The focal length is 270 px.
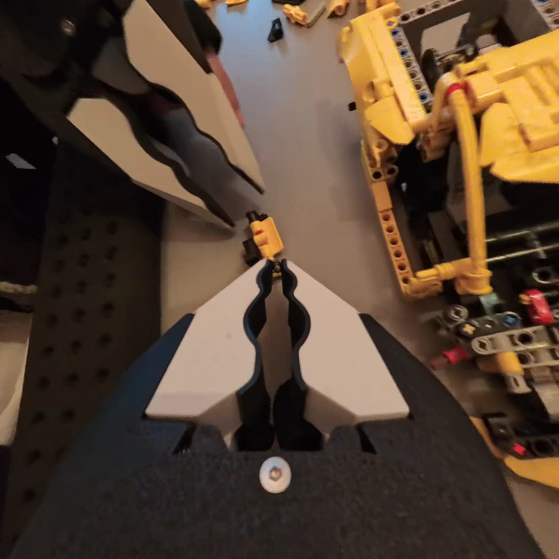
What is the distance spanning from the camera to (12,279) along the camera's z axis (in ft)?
0.66

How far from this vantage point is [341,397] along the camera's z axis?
6.6 cm

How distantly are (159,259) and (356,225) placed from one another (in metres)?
0.14

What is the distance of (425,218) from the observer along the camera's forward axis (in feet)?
0.50

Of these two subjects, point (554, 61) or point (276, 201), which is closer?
point (554, 61)

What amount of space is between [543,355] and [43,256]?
12.44 inches

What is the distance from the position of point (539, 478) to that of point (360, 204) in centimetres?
15.6

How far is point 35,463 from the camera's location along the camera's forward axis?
159 mm

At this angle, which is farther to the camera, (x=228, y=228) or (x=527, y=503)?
(x=228, y=228)

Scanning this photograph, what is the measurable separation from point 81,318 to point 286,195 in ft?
0.54

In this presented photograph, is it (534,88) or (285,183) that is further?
(285,183)

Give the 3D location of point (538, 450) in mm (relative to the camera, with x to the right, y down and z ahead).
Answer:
(102, 67, 102)

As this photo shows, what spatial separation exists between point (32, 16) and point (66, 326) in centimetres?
16.7

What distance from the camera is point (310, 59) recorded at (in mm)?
224

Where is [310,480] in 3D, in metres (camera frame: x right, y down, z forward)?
(0.006, 0.037, 0.047)

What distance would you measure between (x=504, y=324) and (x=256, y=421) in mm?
131

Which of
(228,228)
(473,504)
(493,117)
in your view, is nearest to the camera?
(473,504)

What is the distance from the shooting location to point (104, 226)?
20.2cm

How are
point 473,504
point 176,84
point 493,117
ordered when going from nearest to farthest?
point 473,504 < point 493,117 < point 176,84

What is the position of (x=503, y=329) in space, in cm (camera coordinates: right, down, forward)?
(9.5, 2.1, 11.2)

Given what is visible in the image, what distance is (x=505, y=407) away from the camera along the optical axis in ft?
0.41

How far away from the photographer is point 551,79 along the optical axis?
3.89 inches

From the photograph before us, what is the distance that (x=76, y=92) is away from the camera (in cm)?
14.4
